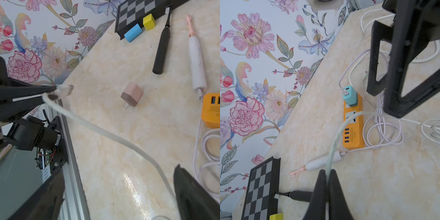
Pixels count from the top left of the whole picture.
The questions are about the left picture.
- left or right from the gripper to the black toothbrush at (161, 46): right
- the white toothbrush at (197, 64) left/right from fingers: 0.15 m right
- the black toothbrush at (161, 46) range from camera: 0.38 m
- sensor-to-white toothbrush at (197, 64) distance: 0.30 m
